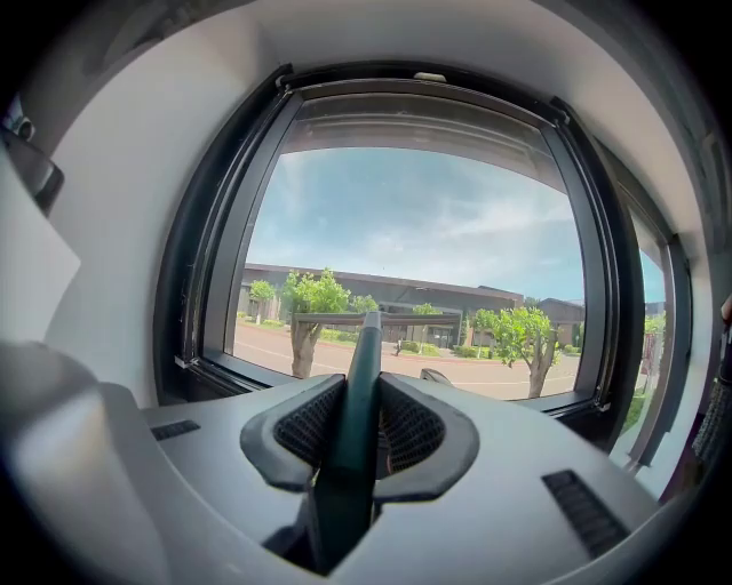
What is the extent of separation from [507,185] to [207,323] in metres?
0.674

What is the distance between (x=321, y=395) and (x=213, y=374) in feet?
0.920

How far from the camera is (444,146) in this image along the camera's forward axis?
30.8cm

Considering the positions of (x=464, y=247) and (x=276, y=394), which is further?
(x=464, y=247)

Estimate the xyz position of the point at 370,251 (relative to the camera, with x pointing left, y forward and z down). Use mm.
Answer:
(-12, 305, -69)

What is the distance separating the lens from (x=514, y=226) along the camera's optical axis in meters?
0.273

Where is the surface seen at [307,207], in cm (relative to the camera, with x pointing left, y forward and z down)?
(11.6, 32.8, -17.2)

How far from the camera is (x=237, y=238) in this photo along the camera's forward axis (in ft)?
0.987

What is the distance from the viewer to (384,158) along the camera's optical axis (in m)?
0.322

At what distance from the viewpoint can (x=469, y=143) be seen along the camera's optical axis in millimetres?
301

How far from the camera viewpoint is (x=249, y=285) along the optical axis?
31.6cm

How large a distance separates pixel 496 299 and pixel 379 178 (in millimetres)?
328

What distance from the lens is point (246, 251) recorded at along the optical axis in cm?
32.1

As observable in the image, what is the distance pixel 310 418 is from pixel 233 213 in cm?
37.9

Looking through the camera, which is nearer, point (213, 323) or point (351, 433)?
point (351, 433)

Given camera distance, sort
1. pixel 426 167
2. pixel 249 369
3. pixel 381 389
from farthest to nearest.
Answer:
1. pixel 426 167
2. pixel 249 369
3. pixel 381 389

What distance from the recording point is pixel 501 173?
0.932 feet

